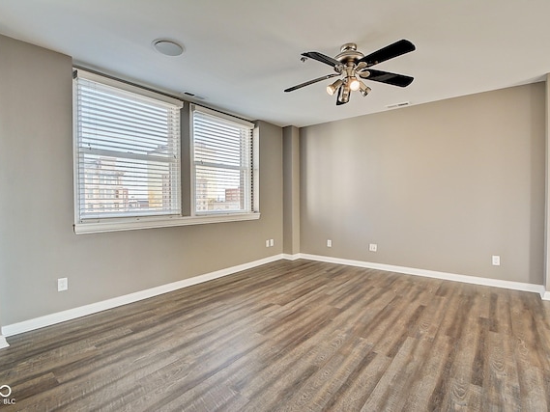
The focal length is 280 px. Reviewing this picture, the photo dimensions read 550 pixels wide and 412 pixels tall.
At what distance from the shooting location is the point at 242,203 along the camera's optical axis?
4.89m

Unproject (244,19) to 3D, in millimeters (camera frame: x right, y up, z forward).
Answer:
(-237, 1443, 2191)

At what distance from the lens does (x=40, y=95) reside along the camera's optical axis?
2.65m

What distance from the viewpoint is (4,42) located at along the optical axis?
2.46 meters

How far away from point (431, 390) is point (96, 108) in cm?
383

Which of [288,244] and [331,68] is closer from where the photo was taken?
[331,68]

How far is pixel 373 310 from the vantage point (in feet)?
9.83

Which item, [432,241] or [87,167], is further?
[432,241]

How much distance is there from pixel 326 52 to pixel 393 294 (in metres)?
2.85

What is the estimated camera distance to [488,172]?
3754 mm

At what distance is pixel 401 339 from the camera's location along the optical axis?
93.6 inches

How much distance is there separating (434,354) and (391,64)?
2709 millimetres

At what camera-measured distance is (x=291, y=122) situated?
5.19 metres

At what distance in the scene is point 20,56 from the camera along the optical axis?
8.38 ft

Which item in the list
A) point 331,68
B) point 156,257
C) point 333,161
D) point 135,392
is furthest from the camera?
point 333,161

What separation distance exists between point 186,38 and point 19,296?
270cm

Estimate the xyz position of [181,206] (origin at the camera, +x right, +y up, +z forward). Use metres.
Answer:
(-1.27, 0.00, 3.86)

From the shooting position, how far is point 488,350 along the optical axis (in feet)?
7.12

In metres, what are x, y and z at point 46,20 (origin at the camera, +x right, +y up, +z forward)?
(-1.78, 1.45, 2.24)

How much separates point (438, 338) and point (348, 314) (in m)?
0.82

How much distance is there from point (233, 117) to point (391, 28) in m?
2.81

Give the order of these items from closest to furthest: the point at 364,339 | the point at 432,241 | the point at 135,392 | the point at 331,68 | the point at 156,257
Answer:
the point at 135,392
the point at 364,339
the point at 331,68
the point at 156,257
the point at 432,241
